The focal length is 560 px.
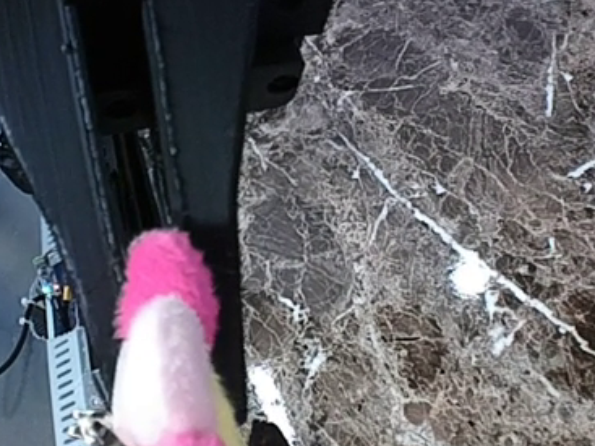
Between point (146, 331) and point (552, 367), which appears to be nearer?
point (146, 331)

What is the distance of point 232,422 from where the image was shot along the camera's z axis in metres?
0.058

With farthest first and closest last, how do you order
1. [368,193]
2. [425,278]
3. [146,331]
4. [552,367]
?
[368,193], [425,278], [552,367], [146,331]

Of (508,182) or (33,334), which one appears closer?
(508,182)

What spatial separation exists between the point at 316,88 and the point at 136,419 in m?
0.475

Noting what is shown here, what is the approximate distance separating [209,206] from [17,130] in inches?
1.15

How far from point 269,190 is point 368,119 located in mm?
103

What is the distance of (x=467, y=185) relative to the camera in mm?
390

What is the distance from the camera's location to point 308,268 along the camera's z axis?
16.30 inches

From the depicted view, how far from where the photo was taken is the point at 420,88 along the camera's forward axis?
453 millimetres

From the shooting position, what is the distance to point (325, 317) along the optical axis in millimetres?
388

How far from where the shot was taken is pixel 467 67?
1.451 feet

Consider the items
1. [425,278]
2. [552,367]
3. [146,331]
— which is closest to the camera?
[146,331]

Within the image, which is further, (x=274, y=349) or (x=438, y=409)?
(x=274, y=349)

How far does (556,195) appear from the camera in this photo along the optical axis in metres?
0.356

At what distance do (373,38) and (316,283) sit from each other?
0.247 meters

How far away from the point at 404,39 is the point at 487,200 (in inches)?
7.47

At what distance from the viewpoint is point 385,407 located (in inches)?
13.28

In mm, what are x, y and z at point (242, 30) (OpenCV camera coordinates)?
(-8, -28, 78)

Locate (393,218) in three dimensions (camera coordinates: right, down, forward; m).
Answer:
(0.070, -0.003, 0.404)

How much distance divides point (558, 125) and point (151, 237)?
1.255 feet

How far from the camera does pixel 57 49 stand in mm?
69

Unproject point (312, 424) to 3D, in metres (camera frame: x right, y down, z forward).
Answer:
(0.013, 0.132, 0.351)
